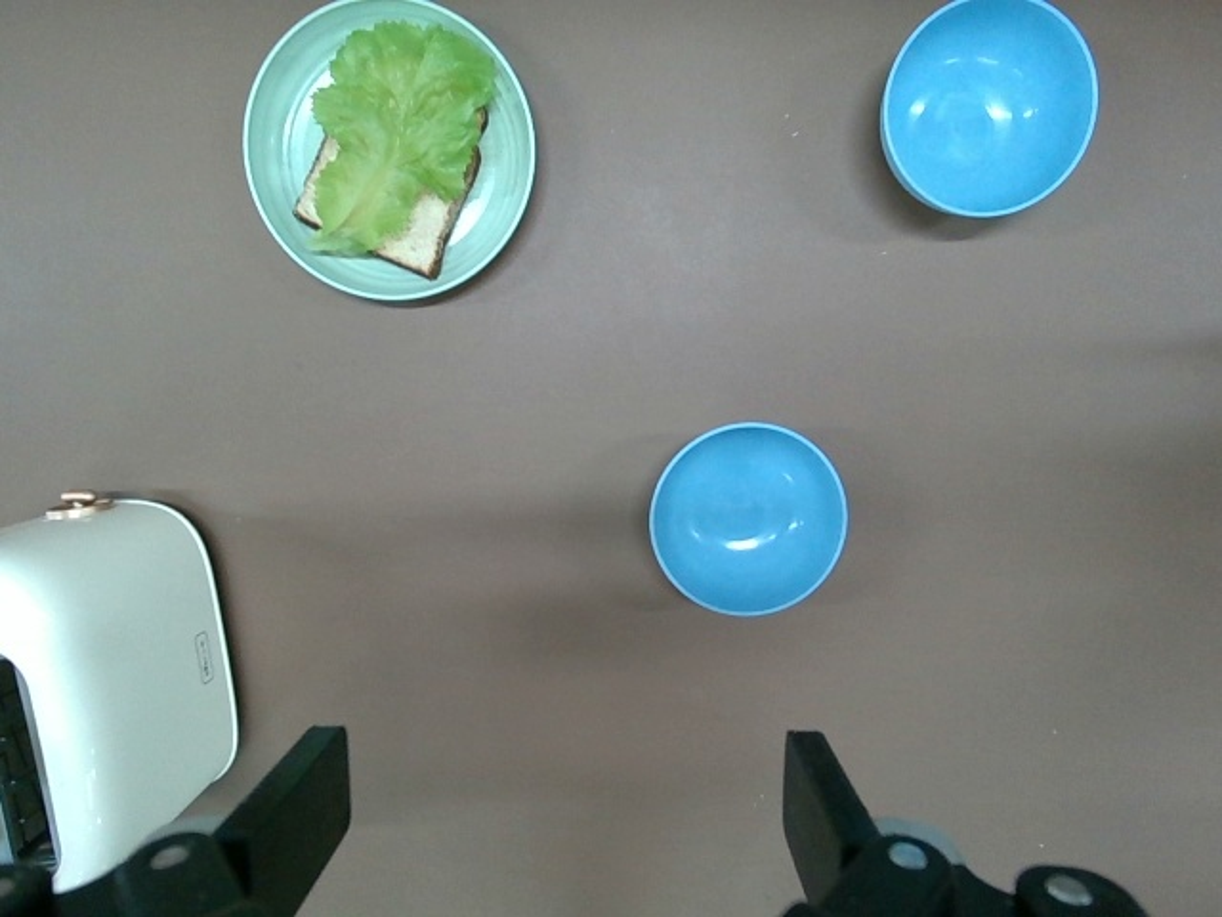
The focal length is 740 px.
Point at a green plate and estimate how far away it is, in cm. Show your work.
Position in the image: (281, 134)
Edge pixels: (245, 149), (535, 149)
Size in the image = 535 − 245 = 290 px
Physical size ≈ 19.8 cm
Depth = focal length × physical size / size in the image = 740 × 19.8 / 290 = 50.5 cm
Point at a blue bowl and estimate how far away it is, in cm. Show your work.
Position in the image: (990, 96)
Edge pixels: (883, 108), (1096, 108)
Size in the image = 1096 − 883 = 213 px
Physical size ≈ 13.2 cm
Depth = focal length × physical size / size in the image = 740 × 13.2 / 213 = 45.9 cm
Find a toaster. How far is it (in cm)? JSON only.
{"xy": [117, 679], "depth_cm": 44.2}
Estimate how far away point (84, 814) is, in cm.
42.1
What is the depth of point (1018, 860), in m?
0.594
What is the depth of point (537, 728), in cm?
58.4
